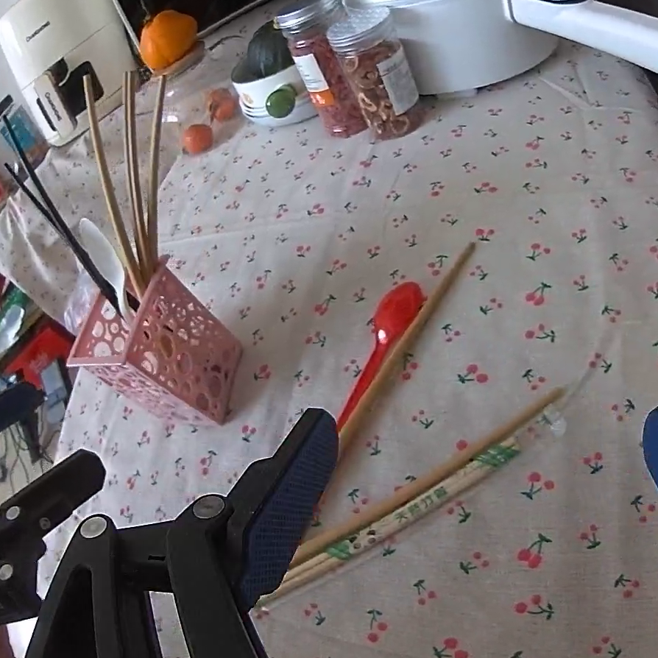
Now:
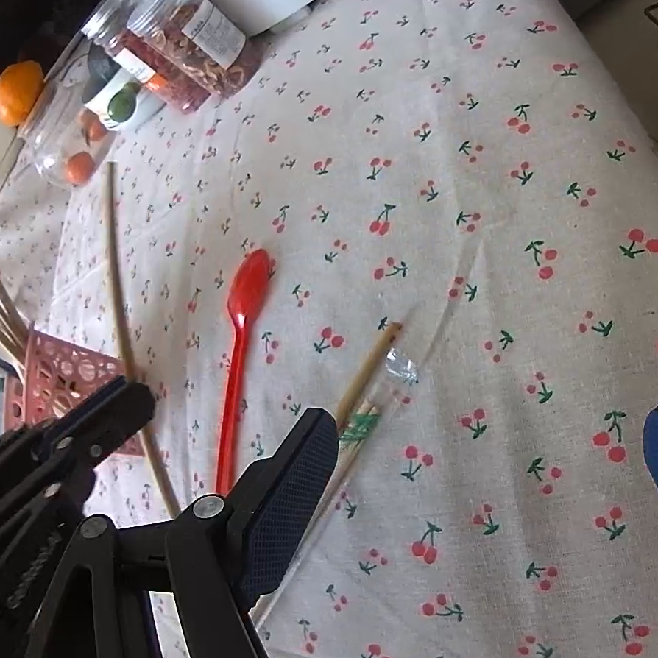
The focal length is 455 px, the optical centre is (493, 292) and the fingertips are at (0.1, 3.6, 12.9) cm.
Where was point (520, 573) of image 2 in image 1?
[610, 582]
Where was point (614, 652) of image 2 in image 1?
out of view
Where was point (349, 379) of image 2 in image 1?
[494, 413]
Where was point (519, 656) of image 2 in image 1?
[592, 655]
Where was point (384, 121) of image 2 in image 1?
[546, 216]
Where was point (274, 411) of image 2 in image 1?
[401, 420]
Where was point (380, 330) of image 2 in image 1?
[524, 379]
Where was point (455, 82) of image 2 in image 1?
[610, 204]
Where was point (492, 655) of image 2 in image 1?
[568, 651]
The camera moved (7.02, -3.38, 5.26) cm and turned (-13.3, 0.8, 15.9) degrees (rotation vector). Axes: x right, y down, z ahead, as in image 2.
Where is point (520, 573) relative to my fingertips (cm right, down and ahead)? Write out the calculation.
In image 1: (610, 582)
Lens distortion: large, but it has little effect on this depth
Corrected for the turn = (610, 582) rotated by (13.3, -0.8, -15.9) degrees = (646, 415)
Parallax in y = 415 - 573 = -158 px
Pixels from centre = 415 - 292 = 123 px
Depth = (focal length * move down - pixels from centre * move ahead) / parallax = (455 * (-3.38) - 123 * 5.26) / (-158) = (-1537.9 - 646.98) / (-158) = -2184.88 / (-158) = 13.8 cm
Right of the camera ~ 1.0 cm
Down from the camera ~ 9.9 cm
Offset = (right, down, depth) - fingertips = (1.0, 9.9, 13.8) - (0.1, 3.6, 12.9) = (0.9, 6.3, 0.9) cm
Between the fingers? no
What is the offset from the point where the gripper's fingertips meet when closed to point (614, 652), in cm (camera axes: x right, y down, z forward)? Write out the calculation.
In image 1: out of view, so can't triangulate
Depth by eye ~ 12.4 cm
Right of the camera ~ 4.4 cm
Down from the camera ~ 13.3 cm
Offset = (right, down, depth) - fingertips = (4.4, 13.3, 12.4) - (0.1, 3.6, 12.9) = (4.3, 9.7, -0.5) cm
Between the fingers? no
